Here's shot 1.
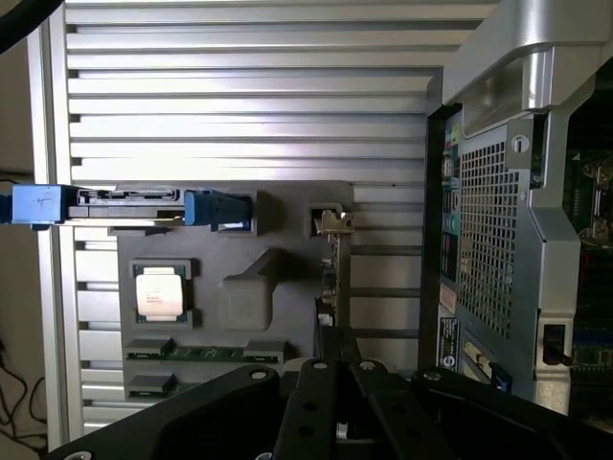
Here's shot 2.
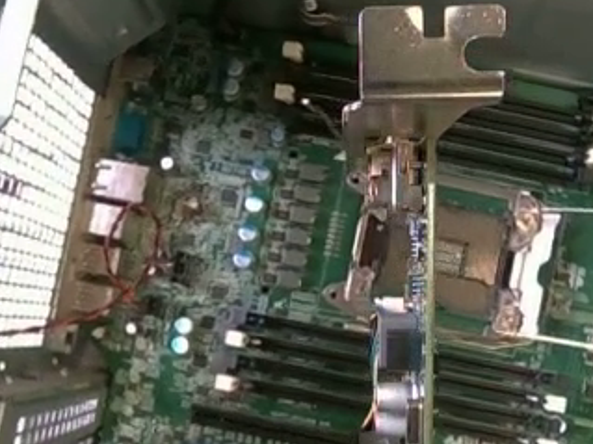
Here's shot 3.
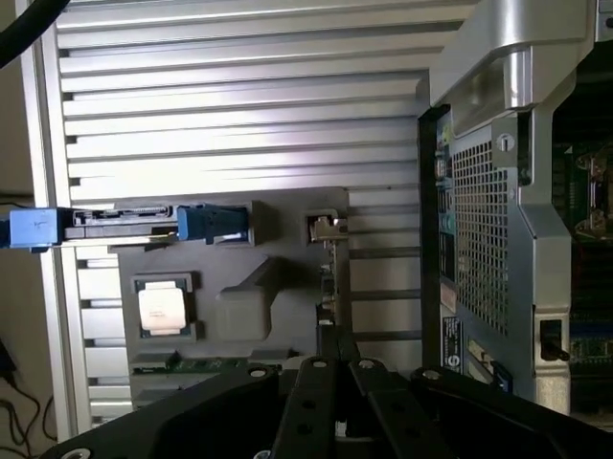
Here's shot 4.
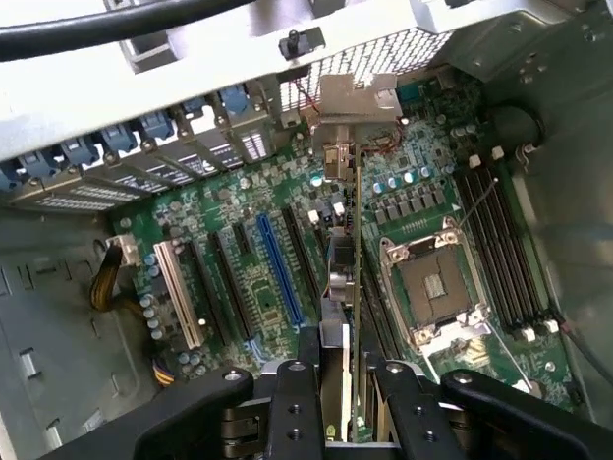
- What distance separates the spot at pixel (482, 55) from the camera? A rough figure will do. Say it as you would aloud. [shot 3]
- eighteen centimetres
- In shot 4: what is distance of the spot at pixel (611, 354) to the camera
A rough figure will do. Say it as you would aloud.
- twenty-seven centimetres
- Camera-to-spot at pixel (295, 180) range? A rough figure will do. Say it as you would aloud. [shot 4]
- thirty-two centimetres
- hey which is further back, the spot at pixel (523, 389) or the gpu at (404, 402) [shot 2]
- the spot at pixel (523, 389)
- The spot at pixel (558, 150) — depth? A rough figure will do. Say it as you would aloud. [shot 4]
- twenty-six centimetres
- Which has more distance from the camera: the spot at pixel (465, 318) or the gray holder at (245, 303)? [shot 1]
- the spot at pixel (465, 318)
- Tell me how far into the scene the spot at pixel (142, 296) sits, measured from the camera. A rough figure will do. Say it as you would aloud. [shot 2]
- thirty-five centimetres
